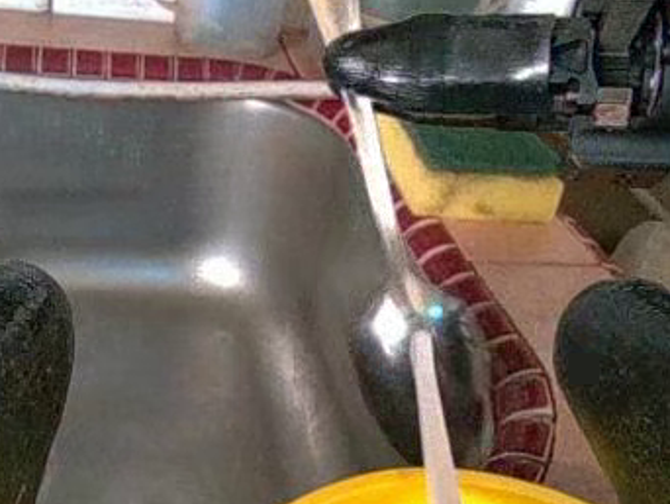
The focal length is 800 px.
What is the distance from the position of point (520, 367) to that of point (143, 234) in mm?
288

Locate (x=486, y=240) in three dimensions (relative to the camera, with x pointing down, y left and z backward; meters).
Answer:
(-0.005, -0.066, -0.357)

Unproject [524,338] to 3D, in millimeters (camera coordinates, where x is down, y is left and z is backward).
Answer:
(32, -69, -299)

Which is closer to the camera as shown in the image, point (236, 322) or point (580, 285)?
point (580, 285)

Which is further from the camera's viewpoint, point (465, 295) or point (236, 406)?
point (236, 406)

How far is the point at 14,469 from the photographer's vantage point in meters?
0.078

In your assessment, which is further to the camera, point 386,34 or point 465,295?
point 465,295

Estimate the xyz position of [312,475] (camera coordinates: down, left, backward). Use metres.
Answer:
(0.117, 0.013, -0.411)

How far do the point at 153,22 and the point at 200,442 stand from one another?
0.883 ft

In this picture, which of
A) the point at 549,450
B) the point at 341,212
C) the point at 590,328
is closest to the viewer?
the point at 590,328

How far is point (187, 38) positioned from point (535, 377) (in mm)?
307

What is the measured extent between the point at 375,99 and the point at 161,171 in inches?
10.20

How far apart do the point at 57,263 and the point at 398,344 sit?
1.042ft

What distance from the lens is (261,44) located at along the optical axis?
477 millimetres

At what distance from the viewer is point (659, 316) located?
3.63 inches

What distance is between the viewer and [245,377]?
471 mm

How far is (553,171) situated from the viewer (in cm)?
37.5

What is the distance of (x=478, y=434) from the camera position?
253mm

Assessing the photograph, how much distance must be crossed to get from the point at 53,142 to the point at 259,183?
124 mm

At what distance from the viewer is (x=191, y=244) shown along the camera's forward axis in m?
0.506

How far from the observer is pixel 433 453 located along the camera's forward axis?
0.155 m

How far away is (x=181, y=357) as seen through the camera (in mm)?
475

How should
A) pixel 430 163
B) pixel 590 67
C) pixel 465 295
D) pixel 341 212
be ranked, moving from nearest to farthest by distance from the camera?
1. pixel 590 67
2. pixel 465 295
3. pixel 430 163
4. pixel 341 212
